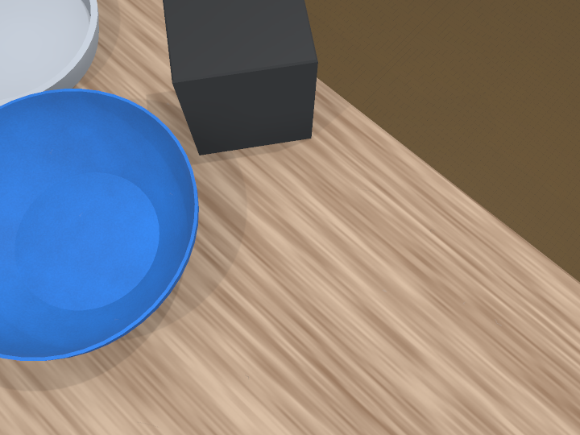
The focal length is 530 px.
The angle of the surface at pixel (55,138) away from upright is 38°.
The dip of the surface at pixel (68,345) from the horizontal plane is 59°.
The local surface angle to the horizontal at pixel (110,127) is 58°.
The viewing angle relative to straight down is 19°.
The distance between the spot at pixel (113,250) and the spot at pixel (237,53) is 11.6 cm.
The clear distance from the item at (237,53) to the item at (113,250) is 0.9 cm.
